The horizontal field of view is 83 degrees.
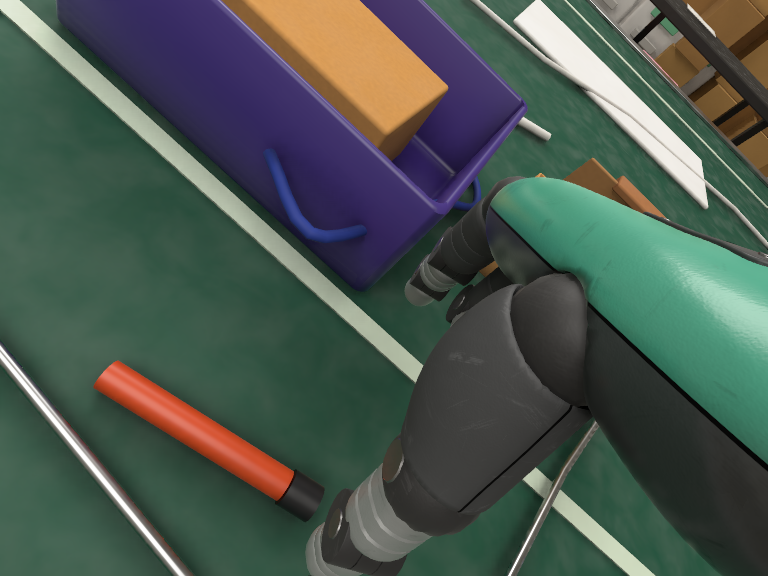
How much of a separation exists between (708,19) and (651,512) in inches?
189.35

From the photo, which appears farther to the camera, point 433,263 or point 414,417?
point 433,263

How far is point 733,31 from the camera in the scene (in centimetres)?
367.8

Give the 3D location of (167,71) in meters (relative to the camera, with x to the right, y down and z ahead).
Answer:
(-0.172, -0.172, 0.345)

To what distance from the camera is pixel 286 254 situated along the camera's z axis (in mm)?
378

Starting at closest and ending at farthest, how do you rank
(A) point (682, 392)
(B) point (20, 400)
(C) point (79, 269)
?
(A) point (682, 392), (B) point (20, 400), (C) point (79, 269)

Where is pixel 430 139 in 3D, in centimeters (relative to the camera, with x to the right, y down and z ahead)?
(5.9, -18.8, 54.8)

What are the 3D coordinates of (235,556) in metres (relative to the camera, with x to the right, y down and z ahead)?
(-0.089, 0.161, 0.261)

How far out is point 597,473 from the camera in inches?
17.69

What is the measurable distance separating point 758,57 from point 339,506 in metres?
5.377

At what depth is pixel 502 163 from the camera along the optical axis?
0.658m

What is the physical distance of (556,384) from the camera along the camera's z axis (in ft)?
0.299

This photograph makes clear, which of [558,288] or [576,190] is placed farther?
[576,190]

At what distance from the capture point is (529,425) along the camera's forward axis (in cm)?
9.4

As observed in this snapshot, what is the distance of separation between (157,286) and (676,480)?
1.060ft

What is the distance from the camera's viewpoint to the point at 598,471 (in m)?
0.452

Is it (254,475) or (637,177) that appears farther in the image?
(637,177)

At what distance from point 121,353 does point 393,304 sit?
227mm

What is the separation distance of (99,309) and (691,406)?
322 millimetres

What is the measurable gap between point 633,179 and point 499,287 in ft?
2.957

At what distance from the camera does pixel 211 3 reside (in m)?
0.290

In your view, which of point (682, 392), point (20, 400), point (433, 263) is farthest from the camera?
point (20, 400)

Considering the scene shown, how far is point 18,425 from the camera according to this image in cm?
23.9
